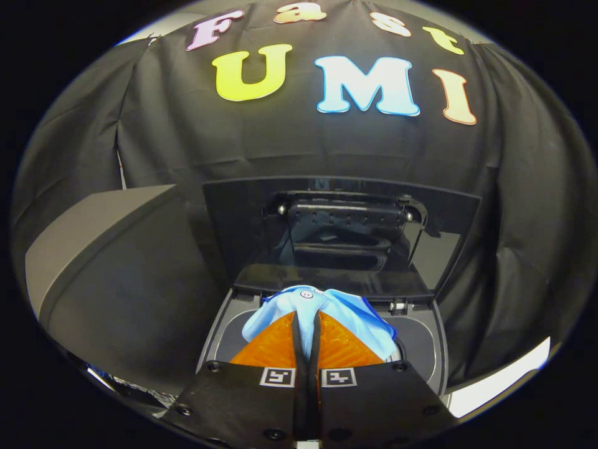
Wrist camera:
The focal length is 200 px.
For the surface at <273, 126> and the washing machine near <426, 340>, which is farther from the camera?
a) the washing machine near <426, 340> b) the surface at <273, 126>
b
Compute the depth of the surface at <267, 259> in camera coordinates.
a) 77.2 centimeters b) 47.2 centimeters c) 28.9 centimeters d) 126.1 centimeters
c
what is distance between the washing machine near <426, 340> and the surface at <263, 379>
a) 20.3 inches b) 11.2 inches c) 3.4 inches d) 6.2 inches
b
